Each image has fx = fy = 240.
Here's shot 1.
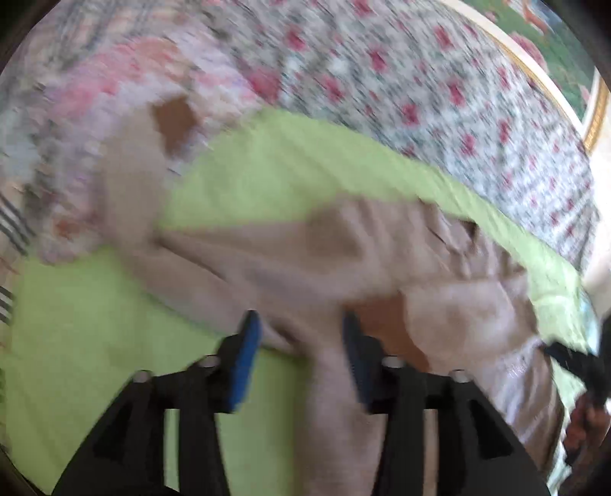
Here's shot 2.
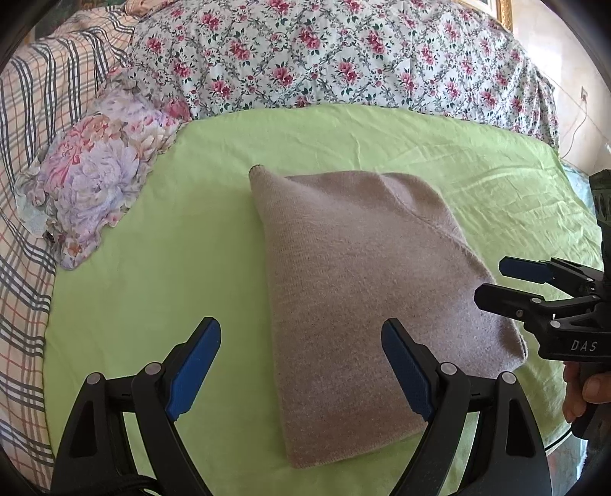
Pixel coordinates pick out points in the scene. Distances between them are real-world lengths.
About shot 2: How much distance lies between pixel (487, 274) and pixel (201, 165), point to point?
about 49.3 cm
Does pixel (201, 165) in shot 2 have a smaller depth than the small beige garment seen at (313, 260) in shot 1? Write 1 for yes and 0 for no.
0
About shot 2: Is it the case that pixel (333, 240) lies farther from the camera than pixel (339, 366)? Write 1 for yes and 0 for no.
1
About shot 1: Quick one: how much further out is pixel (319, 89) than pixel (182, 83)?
about 13.7 cm
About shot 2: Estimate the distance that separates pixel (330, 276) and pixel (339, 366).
about 7.5 cm
